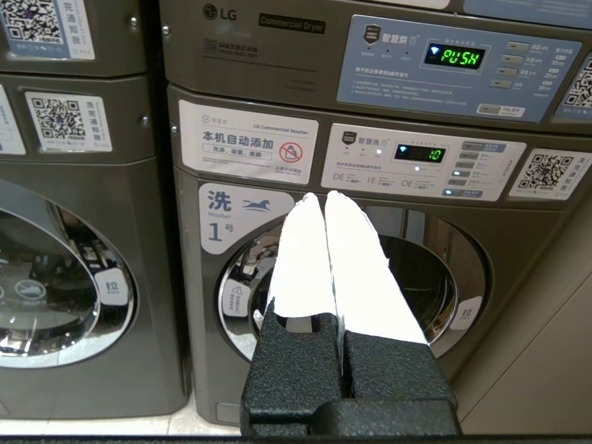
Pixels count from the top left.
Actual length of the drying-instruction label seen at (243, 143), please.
18.7 centimetres
